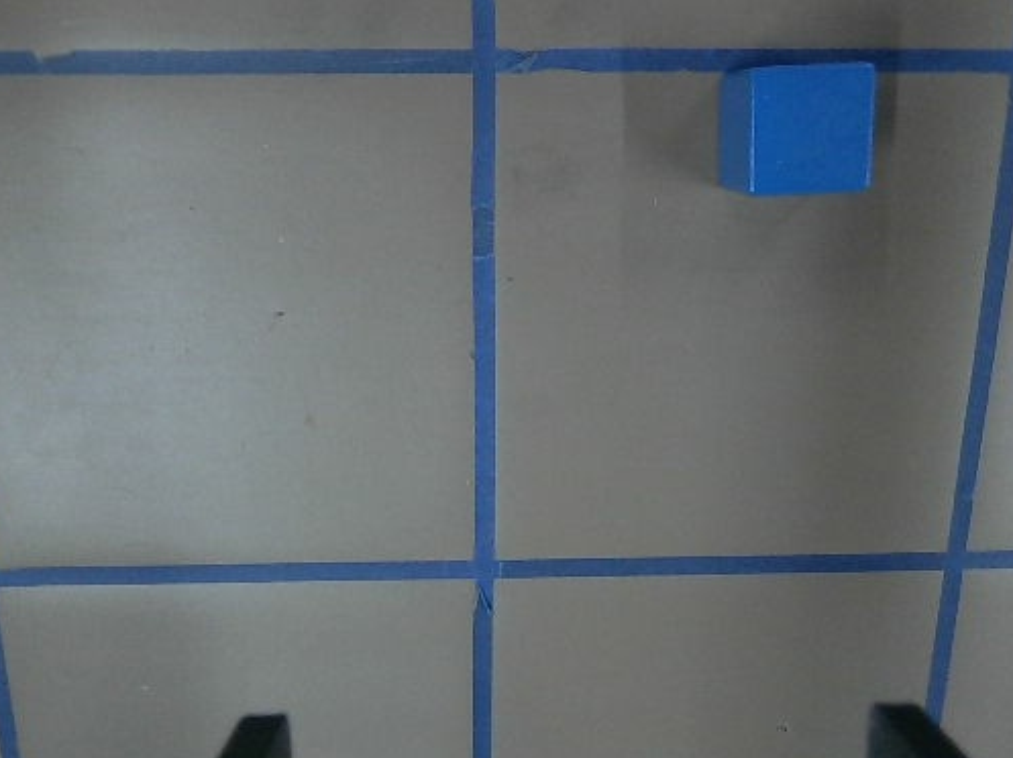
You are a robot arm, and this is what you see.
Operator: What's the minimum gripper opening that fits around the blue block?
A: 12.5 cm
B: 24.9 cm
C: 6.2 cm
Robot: C
